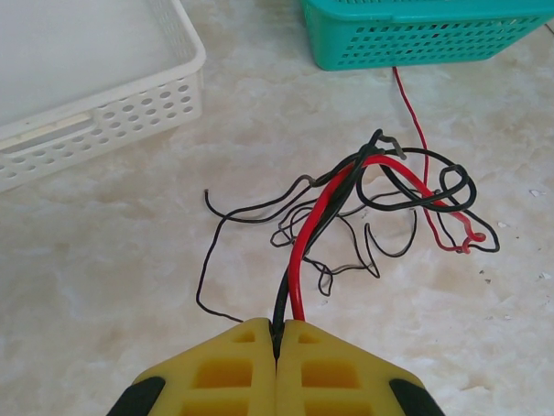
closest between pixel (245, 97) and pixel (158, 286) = pixel (158, 286)
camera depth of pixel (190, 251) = 11 in
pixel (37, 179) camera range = 12 in
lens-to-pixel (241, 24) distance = 15 in
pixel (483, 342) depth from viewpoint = 11 in
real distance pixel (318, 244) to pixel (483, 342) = 6 in
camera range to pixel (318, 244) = 12 in
